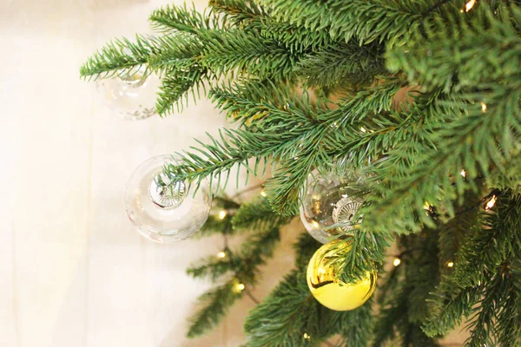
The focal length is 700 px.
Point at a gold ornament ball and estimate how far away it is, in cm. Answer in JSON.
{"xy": [333, 282], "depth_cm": 58.6}
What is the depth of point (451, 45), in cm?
40.3
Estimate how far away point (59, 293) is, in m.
0.84
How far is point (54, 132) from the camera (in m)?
0.84
